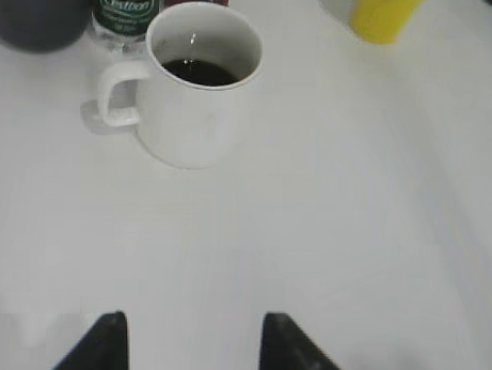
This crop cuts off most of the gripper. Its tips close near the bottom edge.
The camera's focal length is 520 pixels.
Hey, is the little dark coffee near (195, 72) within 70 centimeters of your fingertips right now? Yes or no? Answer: yes
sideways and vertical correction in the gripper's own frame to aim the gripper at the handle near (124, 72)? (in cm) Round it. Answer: left by 4 centimeters; up by 4 centimeters
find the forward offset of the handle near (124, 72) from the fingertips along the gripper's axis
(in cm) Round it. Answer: 26 centimeters
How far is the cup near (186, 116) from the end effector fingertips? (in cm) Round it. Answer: 25 centimeters
